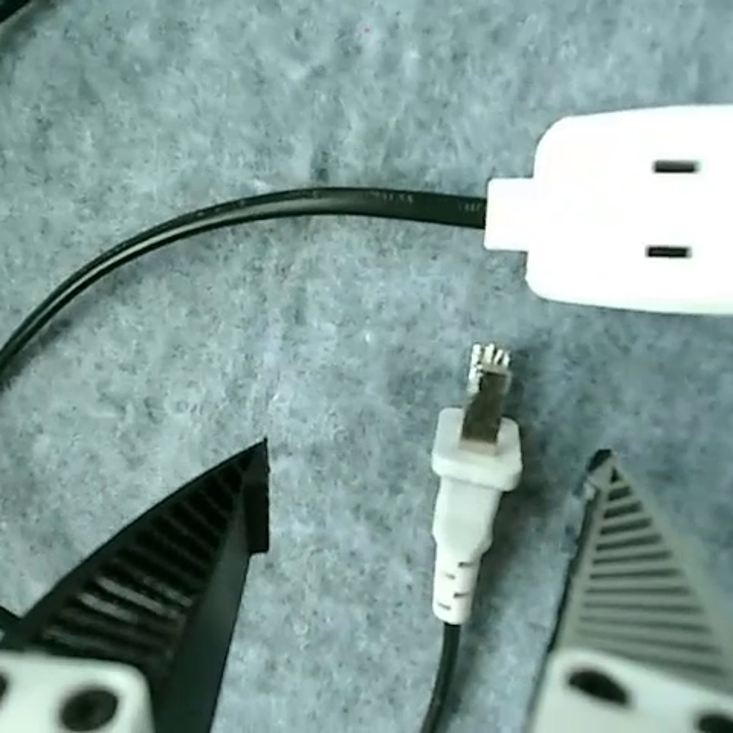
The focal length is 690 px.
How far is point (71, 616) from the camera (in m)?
0.086
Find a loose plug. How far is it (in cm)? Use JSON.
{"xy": [475, 474], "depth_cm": 12.8}
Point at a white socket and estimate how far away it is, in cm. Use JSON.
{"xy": [660, 208], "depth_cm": 9.9}
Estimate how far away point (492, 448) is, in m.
0.127
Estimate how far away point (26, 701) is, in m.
0.070
